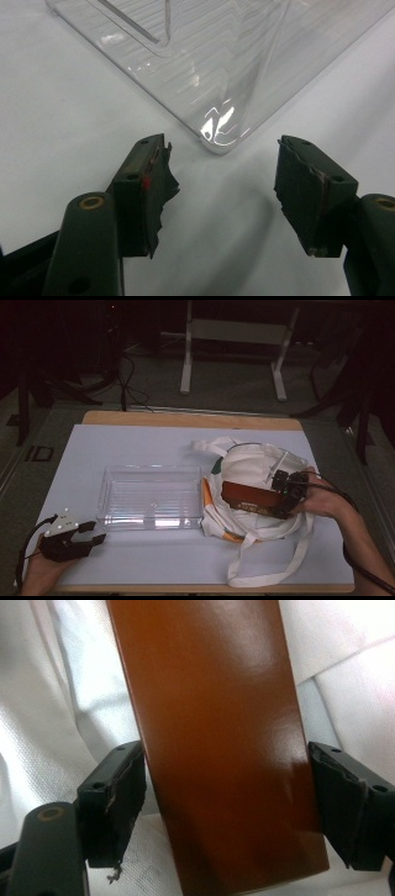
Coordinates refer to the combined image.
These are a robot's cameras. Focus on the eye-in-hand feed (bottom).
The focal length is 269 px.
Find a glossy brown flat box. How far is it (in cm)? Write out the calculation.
Location: (214, 723)
Edge pixels: (146, 753), (300, 716)
Apparent span = √((300 - 146)² + (753 - 716)²) = 158 px
True span ≈ 5.1 cm
Distance = focal length × true span / apparent span = 269 × 5.1 / 158 = 8.7 cm
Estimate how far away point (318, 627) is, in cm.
13.5
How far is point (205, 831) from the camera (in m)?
0.088
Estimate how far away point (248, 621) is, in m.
0.083
